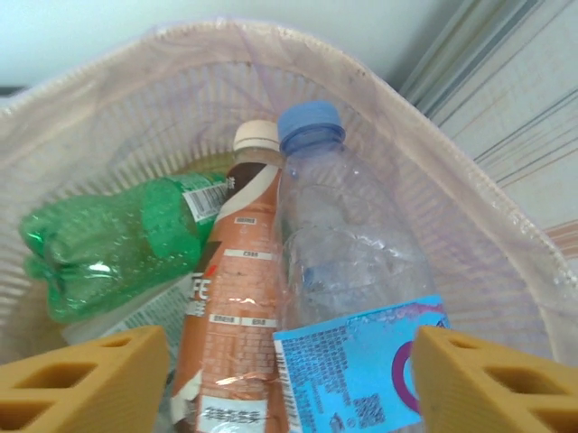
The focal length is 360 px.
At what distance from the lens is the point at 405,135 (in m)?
0.165

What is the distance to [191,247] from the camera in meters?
0.192

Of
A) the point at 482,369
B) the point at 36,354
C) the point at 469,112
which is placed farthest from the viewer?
the point at 469,112

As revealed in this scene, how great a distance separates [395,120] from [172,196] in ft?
0.396

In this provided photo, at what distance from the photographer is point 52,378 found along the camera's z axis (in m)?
0.072

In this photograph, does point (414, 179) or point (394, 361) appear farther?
point (414, 179)

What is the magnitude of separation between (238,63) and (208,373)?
144 mm

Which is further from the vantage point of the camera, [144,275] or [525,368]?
[144,275]

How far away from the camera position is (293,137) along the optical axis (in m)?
0.182

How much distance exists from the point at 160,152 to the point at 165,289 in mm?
87

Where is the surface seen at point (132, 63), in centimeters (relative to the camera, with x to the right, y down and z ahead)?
(-6.4, -6.3, 14.7)

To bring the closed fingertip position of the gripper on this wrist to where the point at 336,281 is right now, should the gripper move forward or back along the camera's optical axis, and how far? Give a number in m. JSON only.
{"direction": "forward", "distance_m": 0.035}

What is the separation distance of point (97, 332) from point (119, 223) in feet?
0.297

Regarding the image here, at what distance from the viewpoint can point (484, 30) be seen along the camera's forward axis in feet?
1.272

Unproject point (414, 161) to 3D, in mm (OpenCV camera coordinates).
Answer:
(61, -25, 170)

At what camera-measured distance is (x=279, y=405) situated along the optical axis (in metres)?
0.155

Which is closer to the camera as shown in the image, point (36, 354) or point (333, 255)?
point (333, 255)

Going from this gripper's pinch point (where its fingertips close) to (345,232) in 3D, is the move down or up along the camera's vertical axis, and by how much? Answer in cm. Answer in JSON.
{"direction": "up", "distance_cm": 2.7}

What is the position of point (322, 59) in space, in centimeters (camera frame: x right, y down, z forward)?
(1.7, -7.2, 16.5)

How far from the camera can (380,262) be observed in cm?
13.2

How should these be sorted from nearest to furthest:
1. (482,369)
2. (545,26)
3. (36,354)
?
(482,369) < (36,354) < (545,26)

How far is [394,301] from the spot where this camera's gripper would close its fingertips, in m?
0.046

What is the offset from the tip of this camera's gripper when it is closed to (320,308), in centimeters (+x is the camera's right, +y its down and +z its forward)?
(1.1, -0.1, 3.2)

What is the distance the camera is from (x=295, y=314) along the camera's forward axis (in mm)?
133

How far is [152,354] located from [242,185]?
0.383 ft

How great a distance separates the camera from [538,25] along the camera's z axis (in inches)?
12.99
